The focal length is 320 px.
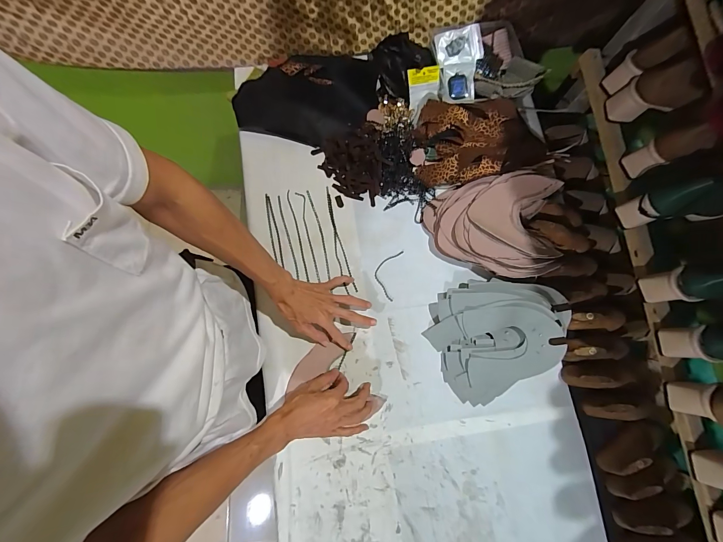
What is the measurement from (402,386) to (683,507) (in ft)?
1.777

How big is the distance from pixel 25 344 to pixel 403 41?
789mm

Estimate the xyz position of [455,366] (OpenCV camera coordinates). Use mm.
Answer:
(177, 179, 604)

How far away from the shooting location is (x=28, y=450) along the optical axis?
18.4 centimetres

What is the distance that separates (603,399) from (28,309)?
0.786 metres

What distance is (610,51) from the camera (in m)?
0.682

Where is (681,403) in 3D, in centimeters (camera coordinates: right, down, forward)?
(50.2, 20.7, 50.3)

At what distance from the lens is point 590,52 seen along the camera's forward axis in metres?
0.660

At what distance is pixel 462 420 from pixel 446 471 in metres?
0.095

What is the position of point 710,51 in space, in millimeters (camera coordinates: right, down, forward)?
(470, -296, 433)

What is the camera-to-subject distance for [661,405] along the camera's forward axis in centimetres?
74.8

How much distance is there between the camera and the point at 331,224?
0.687 m

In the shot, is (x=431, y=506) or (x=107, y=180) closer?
(x=107, y=180)

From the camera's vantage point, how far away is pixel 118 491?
0.830 ft

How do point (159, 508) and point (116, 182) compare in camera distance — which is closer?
point (116, 182)

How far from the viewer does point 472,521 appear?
57.2 centimetres

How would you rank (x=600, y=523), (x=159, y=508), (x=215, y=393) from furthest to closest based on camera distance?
(x=600, y=523) > (x=215, y=393) > (x=159, y=508)

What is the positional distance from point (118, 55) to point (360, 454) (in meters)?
1.085

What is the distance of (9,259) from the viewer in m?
0.178

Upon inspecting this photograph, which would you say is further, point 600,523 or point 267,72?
point 267,72

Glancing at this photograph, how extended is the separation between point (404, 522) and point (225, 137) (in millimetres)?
1157

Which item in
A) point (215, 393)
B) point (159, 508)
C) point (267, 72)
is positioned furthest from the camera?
point (267, 72)

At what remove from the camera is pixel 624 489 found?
0.551 m
